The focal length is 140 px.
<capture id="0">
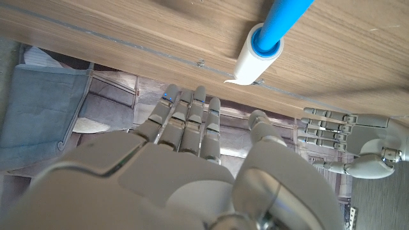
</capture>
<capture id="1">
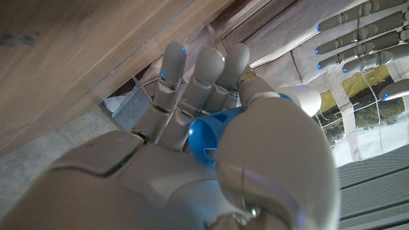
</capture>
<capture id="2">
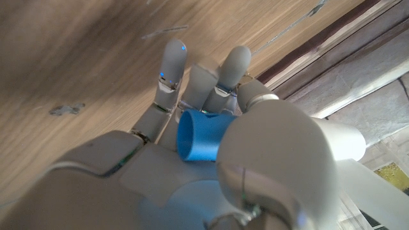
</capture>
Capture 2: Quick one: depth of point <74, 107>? Approximately 12.4 cm
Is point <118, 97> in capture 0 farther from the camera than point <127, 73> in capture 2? Yep
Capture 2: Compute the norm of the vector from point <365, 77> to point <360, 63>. Approximately 4.0 cm
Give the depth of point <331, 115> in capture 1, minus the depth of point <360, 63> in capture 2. 14.6 cm
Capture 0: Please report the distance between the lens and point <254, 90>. Approximately 46.2 cm
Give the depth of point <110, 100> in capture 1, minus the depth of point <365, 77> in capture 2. 23.3 cm
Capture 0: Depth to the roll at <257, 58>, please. Approximately 19.2 cm
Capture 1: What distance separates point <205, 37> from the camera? Approximately 53.2 cm
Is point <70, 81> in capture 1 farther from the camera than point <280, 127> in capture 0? Nope
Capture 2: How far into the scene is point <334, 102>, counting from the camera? Approximately 45.0 cm
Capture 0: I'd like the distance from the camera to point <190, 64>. Approximately 37.3 cm
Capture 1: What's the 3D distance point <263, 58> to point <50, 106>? Approximately 59.8 cm
